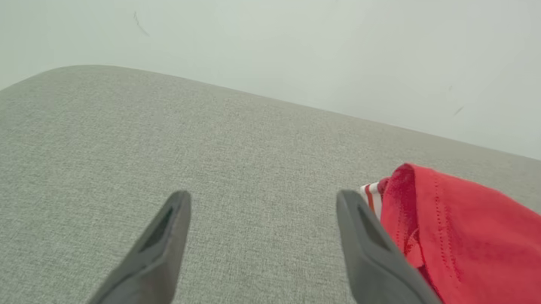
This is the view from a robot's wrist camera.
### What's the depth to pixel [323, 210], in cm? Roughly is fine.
27

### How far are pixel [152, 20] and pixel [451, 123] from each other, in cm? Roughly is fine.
53

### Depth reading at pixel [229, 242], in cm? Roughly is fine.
22

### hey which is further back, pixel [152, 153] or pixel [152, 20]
pixel [152, 20]

